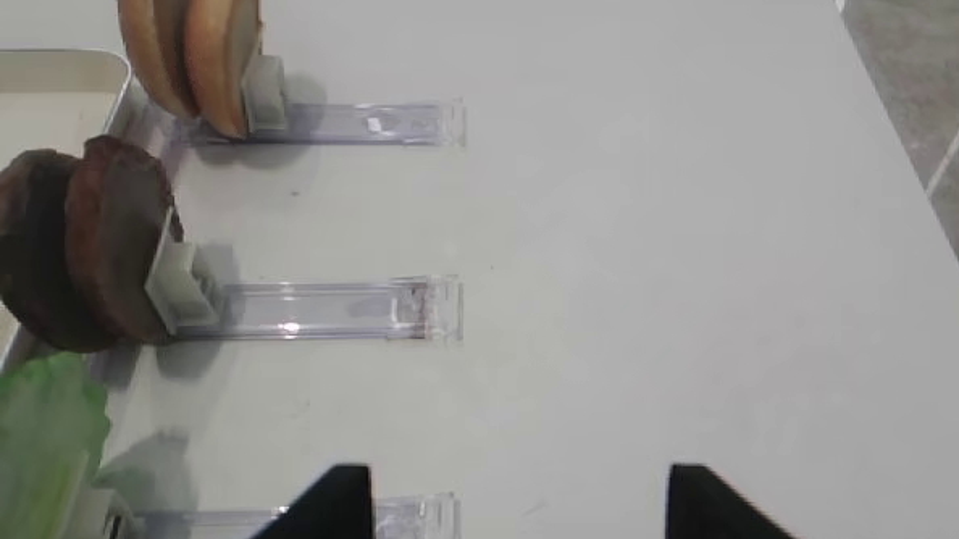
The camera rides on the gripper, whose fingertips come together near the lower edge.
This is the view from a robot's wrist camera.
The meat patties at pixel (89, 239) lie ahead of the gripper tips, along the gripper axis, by 15.9cm.
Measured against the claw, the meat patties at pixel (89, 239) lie left.
